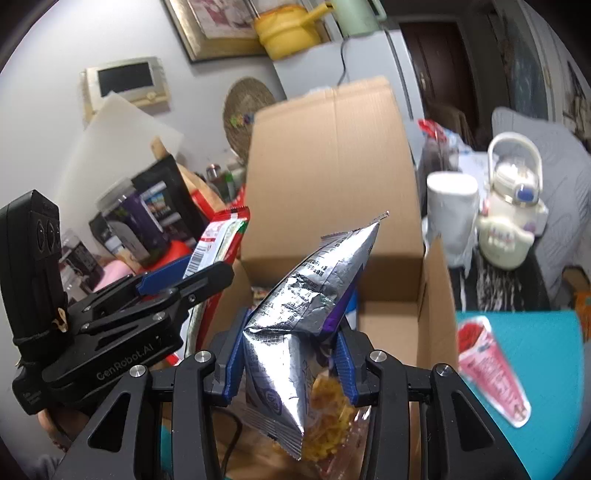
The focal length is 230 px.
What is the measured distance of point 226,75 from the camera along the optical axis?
1.914 feet

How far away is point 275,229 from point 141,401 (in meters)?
0.25

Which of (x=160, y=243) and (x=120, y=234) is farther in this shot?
(x=160, y=243)

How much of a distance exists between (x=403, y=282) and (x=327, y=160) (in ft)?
0.56

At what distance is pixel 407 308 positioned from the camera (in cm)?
25.2

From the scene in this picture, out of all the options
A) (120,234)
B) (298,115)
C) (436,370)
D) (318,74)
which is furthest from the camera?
(318,74)

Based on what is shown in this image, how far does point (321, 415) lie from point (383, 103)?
34.6 cm

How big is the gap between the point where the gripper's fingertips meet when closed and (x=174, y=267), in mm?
107

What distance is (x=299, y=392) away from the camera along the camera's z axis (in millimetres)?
75

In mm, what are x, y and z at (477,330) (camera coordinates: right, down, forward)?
(210, 88, 180)

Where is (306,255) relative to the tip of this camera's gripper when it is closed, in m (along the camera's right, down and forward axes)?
(0.018, -0.033, 0.132)

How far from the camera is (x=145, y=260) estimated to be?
25.2cm

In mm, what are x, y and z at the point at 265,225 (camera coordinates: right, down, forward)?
(-32, -35, 291)

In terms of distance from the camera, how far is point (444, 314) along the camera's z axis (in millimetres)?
131

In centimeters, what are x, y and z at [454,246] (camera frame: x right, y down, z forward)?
(22.9, -0.8, 25.9)

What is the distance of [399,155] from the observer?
21.8cm

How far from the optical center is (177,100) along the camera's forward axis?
0.47 meters

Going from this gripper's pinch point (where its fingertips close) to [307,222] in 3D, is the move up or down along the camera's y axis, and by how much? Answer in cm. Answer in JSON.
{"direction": "up", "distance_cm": 7.1}

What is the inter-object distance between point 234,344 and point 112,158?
490mm

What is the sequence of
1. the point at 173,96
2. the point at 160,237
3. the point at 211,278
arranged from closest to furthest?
the point at 211,278 < the point at 160,237 < the point at 173,96

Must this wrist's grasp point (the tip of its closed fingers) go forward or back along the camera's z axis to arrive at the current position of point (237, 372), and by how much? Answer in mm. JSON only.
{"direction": "back", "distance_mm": 50}

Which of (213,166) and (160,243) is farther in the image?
(213,166)

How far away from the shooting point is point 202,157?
57.7 centimetres

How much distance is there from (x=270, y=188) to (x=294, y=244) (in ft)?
0.28

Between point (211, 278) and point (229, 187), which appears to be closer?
point (211, 278)

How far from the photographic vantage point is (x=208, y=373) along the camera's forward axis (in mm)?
70

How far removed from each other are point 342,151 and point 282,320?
229 millimetres
